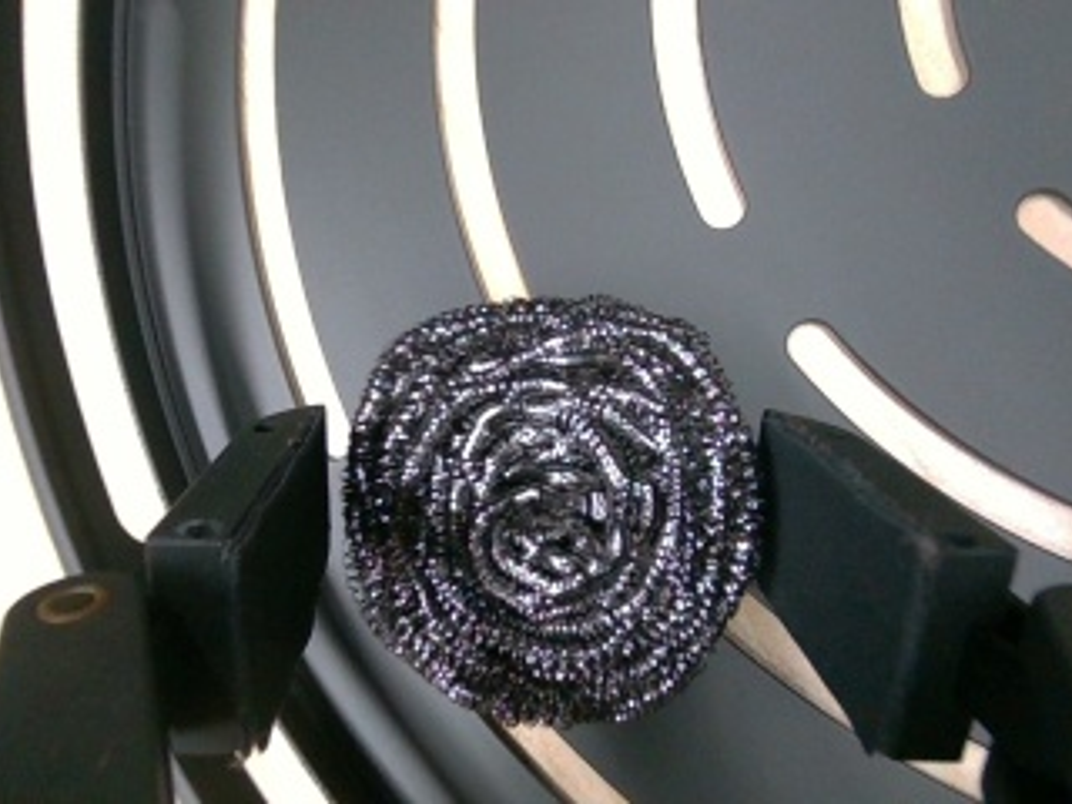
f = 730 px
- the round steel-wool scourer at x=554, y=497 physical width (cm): 5
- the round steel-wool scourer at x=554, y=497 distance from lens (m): 0.08
